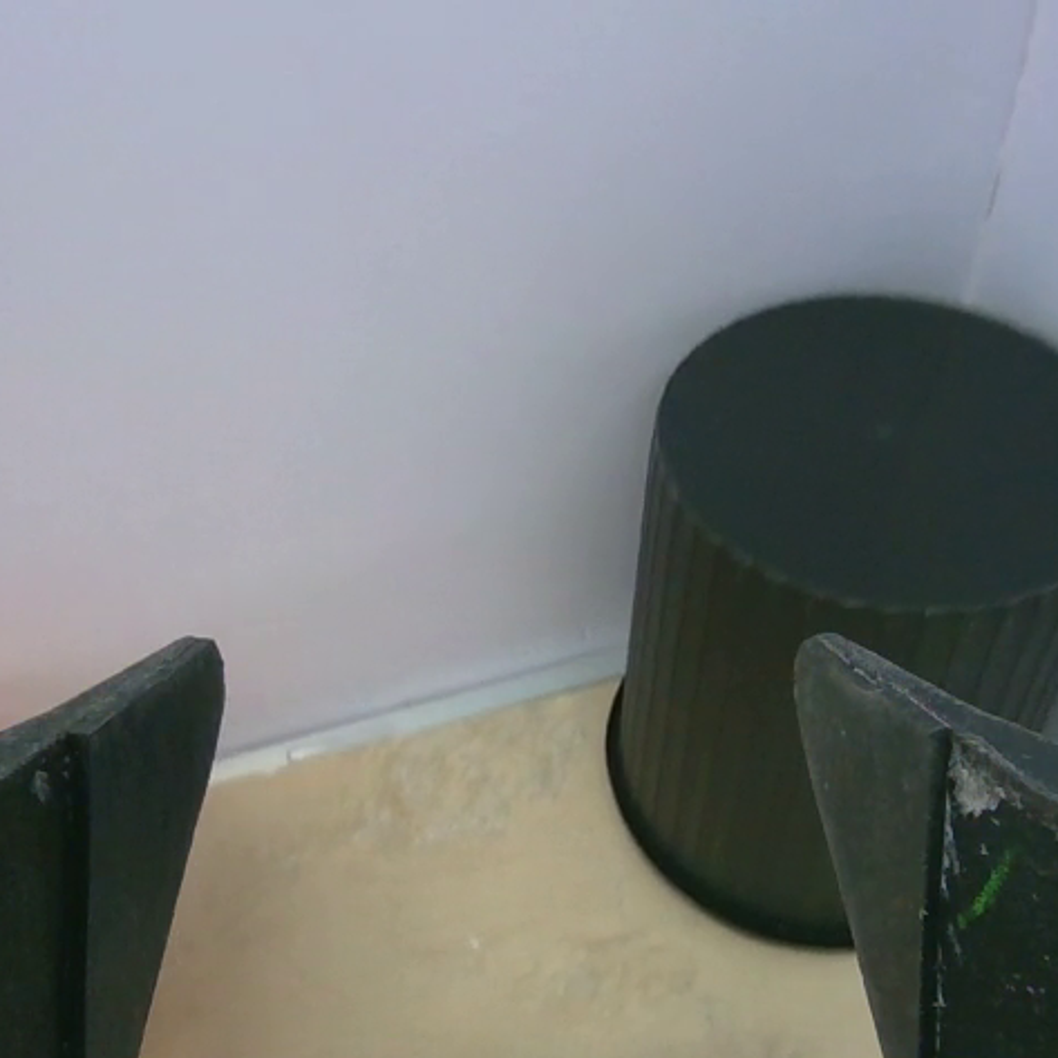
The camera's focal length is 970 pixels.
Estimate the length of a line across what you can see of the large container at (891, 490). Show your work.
Physical size ≈ 33.4 cm
Opposite edges: (712, 909), (956, 309)
Size in pixels = √((956 - 712)² + (909 - 309)²) = 648 px
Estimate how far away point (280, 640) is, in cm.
58.6
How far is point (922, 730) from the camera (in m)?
0.105
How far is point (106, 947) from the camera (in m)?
0.105
